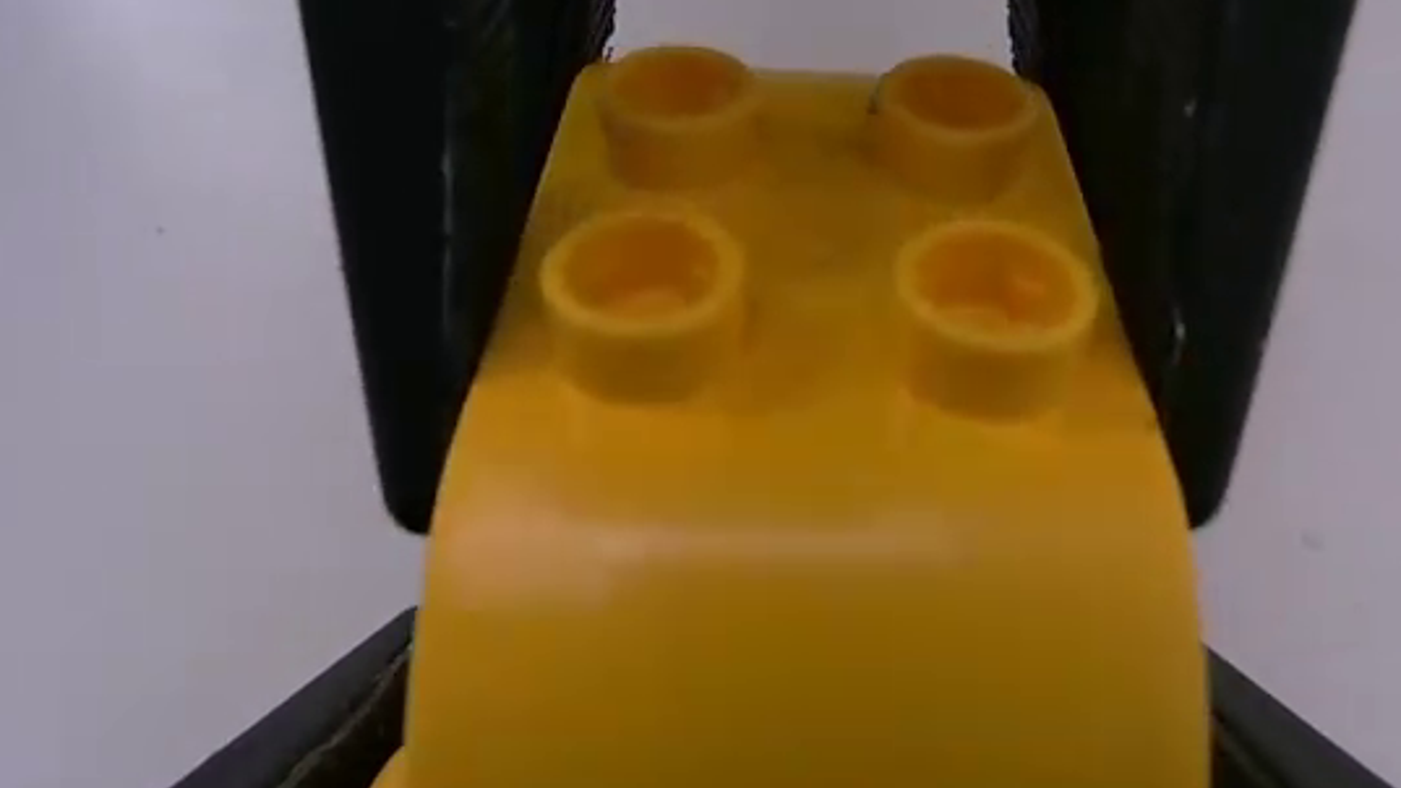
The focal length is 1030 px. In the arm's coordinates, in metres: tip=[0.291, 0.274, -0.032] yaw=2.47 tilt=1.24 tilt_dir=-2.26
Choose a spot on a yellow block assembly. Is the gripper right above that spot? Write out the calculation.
Yellow block assembly: pixel (807, 601)
Going straight down, the gripper lands at: (780, 663)
Error right in the image ≈ -0.002 m
Error up in the image ≈ -0.020 m (as if seen from straight overhead; perspective puts the point's pixel above the landing spot)
Image right, in the arm's axes = (cos(yaw), sin(yaw)) = (cos(2.47), sin(2.47)) = (-0.783, 0.622)
Image up, in the arm's axes = (-sin(yaw), cos(yaw)) = (-0.622, -0.783)
Move = error right * image right + error up * image up = -0.002 * (-0.783, 0.622) + (-0.020) * (-0.622, -0.783) = (0.014, 0.014) m
Goal = tip + move = (0.291, 0.274) + (0.014, 0.014) = (0.305, 0.288) m
Length of the move = sqrt(0.014^2 + 0.014^2) = 0.01980 m
Lined up (within 0.02 m)? 0.01980 < 0.02, so yes
